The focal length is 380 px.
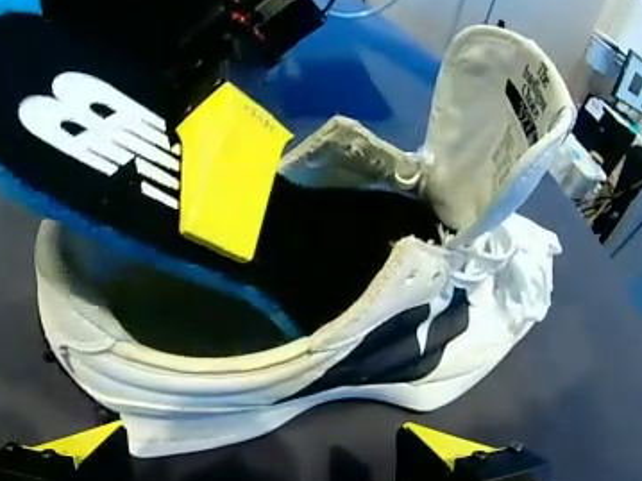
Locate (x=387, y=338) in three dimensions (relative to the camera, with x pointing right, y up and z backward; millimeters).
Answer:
(25, -36, -135)

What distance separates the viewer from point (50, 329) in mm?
92

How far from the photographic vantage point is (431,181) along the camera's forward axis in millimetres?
162

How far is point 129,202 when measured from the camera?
0.223ft

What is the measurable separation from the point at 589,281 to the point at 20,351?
463mm

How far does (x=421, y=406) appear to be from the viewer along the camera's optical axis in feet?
0.60

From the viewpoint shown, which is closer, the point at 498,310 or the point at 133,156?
the point at 133,156

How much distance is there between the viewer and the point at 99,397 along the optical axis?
10.8cm

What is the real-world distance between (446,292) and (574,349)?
19.8 cm

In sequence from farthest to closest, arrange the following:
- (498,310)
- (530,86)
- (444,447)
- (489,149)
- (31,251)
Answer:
1. (31,251)
2. (498,310)
3. (489,149)
4. (530,86)
5. (444,447)

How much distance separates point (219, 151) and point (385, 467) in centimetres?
17.2

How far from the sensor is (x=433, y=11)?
1.90 meters

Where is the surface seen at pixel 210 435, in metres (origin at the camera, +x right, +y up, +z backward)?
(-0.049, -0.089, -0.150)

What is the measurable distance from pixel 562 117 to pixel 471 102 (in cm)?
4.6

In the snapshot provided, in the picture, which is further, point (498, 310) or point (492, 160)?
point (498, 310)

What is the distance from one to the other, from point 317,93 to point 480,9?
2199 mm

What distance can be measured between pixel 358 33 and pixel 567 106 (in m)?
0.60

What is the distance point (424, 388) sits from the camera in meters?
0.18

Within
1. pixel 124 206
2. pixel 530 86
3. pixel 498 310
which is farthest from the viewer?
pixel 498 310

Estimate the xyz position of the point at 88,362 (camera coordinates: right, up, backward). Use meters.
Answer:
(-0.071, -0.036, -0.096)

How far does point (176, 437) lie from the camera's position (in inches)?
5.72

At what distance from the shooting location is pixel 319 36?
544mm

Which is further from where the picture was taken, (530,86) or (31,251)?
(31,251)
